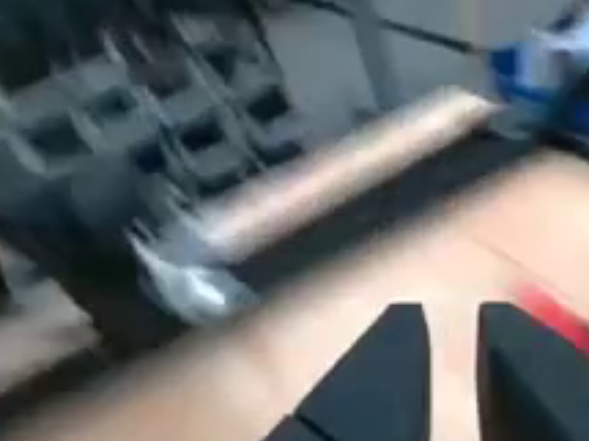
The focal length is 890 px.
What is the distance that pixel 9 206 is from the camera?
0.593 m

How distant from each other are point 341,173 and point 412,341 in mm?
684

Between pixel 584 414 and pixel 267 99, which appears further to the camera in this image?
pixel 267 99

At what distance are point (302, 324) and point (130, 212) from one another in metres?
0.145

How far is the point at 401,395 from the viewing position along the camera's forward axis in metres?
0.078

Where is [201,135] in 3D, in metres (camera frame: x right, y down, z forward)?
(-0.234, -0.219, 2.295)

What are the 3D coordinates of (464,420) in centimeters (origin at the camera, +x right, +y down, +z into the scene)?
(9.5, 11.1, 49.1)

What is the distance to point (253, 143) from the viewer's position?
235.2cm

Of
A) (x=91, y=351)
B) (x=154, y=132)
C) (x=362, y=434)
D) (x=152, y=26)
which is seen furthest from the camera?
(x=154, y=132)

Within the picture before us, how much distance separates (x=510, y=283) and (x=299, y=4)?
3704 millimetres

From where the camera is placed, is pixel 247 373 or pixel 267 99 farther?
pixel 267 99

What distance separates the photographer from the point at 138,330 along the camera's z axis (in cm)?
64.5

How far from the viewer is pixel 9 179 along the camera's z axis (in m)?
0.608

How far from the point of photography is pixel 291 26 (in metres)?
4.017

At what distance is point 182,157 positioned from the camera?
226.2 cm

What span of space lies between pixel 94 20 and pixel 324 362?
0.256 meters

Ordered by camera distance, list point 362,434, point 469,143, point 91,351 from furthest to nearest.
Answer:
point 469,143 → point 91,351 → point 362,434

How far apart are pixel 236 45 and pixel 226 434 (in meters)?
1.825

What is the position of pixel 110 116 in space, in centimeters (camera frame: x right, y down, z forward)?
(-44.2, -25.5, 219.2)

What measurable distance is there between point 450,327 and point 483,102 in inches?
12.01

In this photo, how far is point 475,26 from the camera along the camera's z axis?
3.244 m

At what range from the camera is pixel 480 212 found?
668 mm

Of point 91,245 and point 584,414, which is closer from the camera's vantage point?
point 584,414
